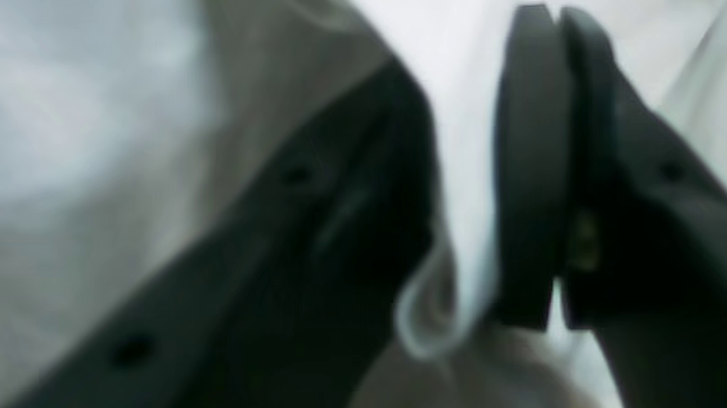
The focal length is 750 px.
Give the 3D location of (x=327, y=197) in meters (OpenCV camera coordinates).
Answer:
(-0.004, -0.001, 0.085)

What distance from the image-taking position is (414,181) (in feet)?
0.31

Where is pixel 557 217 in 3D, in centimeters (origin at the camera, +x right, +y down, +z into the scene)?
(2.5, 0.2, 9.4)

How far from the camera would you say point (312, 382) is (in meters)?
0.09

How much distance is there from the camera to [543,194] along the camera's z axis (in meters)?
0.09

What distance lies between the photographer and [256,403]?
75mm

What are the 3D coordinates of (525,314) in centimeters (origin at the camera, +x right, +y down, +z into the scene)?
(2.2, 1.5, 10.1)

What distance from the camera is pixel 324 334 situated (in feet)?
0.29

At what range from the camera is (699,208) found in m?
0.08

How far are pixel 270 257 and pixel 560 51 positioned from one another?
50mm

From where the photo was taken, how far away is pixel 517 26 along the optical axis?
0.10m

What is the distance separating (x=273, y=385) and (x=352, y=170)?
25mm

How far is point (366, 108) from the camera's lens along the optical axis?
98 mm

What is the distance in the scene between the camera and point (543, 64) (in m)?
0.10
